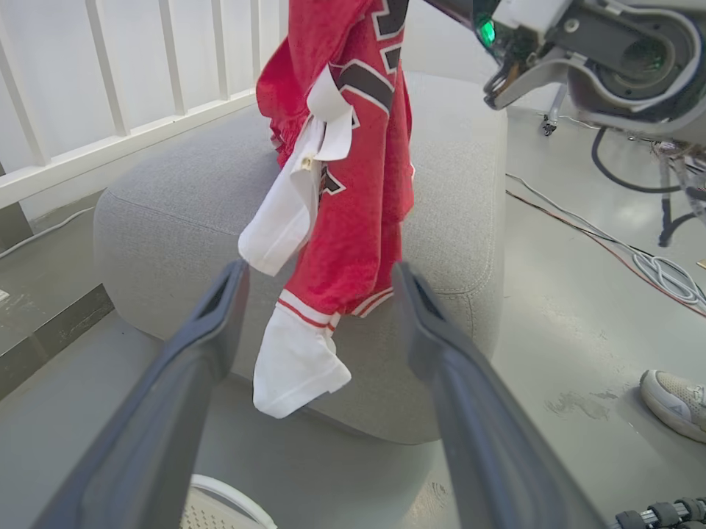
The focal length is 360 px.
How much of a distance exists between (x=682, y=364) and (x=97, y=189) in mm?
1396

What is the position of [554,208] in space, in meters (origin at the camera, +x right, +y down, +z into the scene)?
(0.666, -0.188, 1.265)

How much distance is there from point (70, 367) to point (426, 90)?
3.120ft

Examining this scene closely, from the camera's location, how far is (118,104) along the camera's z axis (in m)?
0.672

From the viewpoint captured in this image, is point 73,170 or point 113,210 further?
point 73,170

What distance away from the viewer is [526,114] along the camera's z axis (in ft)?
7.339

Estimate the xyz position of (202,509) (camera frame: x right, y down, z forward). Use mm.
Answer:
(-153, 253, 354)

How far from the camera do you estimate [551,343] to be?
0.771 metres

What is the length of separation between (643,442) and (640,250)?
27.26 inches

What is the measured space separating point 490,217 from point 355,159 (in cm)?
30.9

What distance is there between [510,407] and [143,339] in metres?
0.698

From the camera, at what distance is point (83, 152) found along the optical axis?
0.638 meters

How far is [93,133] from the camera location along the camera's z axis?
853 millimetres

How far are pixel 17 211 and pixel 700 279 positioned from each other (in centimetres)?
168.8

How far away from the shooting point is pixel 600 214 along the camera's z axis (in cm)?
126.5

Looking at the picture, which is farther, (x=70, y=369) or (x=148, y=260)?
(x=70, y=369)

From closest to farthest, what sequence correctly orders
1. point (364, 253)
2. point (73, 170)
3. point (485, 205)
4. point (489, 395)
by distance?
point (489, 395) → point (364, 253) → point (485, 205) → point (73, 170)

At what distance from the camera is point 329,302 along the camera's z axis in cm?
24.9

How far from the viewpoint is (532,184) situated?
138.5cm

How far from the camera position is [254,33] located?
1.118 meters

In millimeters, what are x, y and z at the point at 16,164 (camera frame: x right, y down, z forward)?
(-728, -217, 674)

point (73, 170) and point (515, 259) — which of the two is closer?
point (73, 170)

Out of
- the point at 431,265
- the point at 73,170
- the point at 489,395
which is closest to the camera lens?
the point at 489,395
